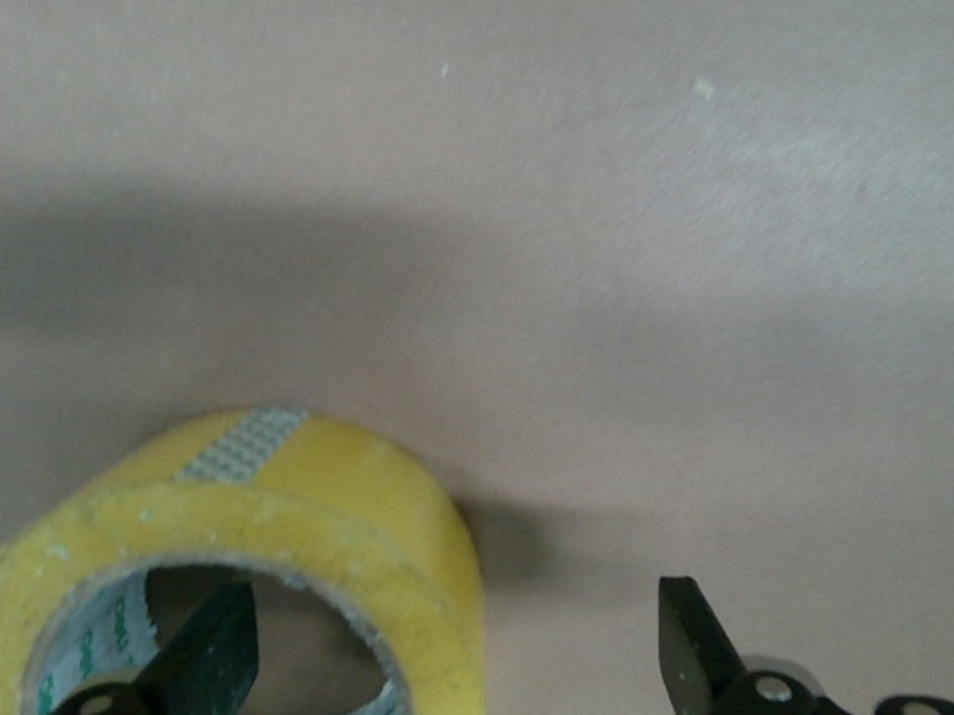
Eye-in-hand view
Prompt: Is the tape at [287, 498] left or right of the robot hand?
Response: left

